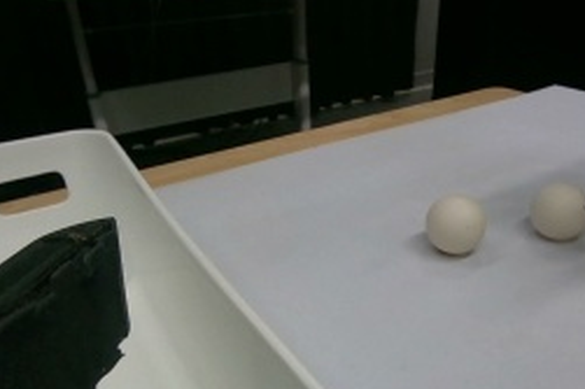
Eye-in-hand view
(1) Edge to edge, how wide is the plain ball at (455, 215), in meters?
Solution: 0.037 m.
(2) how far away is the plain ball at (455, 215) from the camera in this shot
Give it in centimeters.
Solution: 32.7 cm.
